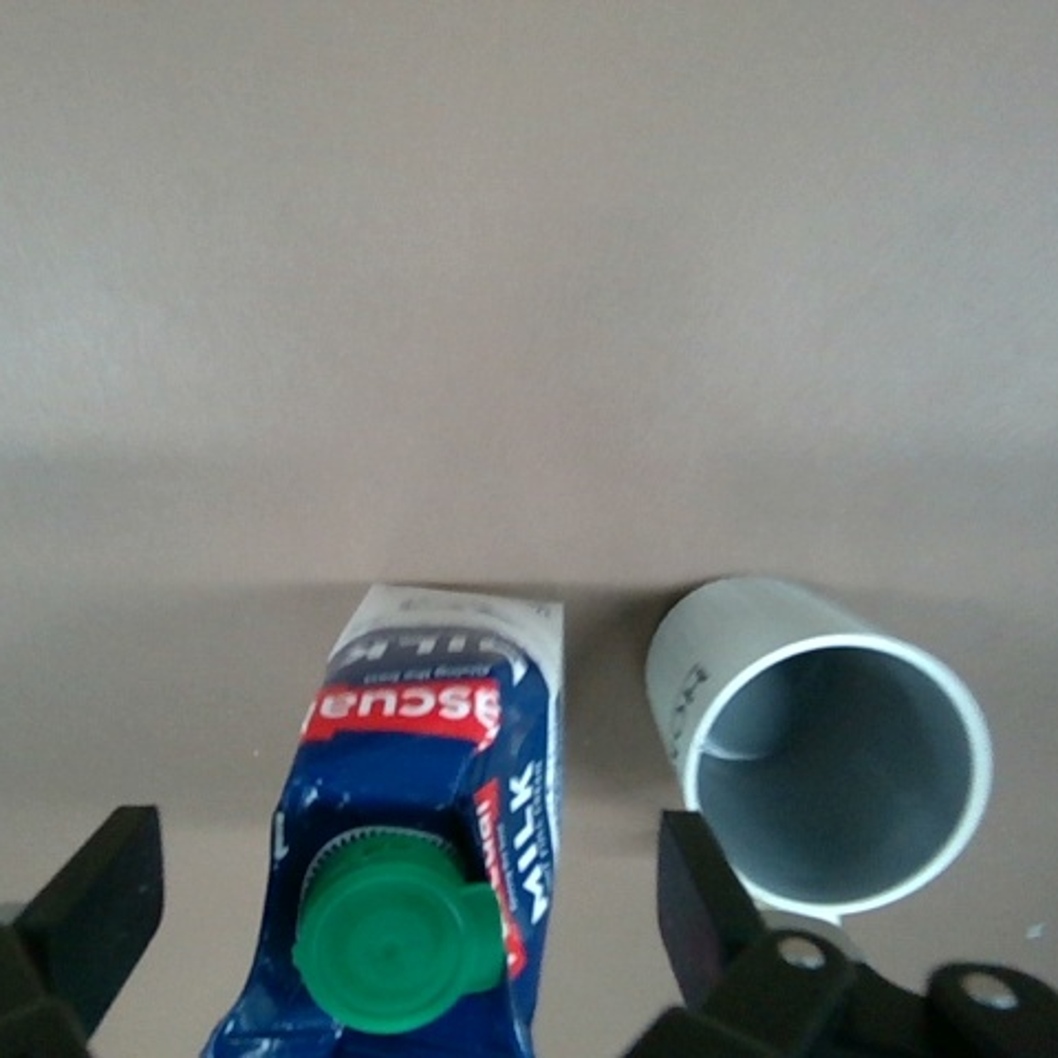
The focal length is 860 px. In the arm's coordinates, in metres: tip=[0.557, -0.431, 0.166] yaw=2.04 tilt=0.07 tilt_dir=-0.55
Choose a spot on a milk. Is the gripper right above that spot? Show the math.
Milk: at (424, 862)
Spot straight below the gripper: (409, 861)
Gap right in the picture ≈ 0.005 m
Gap up in the picture ≈ 0.007 m
Picture right, in the arm's axes = (cos(yaw), sin(yaw)) = (cos(2.04), sin(2.04)) = (-0.452, 0.892)
Picture up, in the arm's axes = (-sin(yaw), cos(yaw)) = (-0.892, -0.452)
Move = gap right × picture right + gap up × picture up = 0.005 × (-0.452, 0.892) + 0.007 × (-0.892, -0.452) = (-0.009, 0.001) m
Target = tip + move = (0.557, -0.431) + (-0.009, 0.001) = (0.548, -0.430) m
Length of the move = √((-0.009)² + 0.001²) = 0.009 m
Lined up (within 0.02 m)? 0.009 < 0.02, so yes
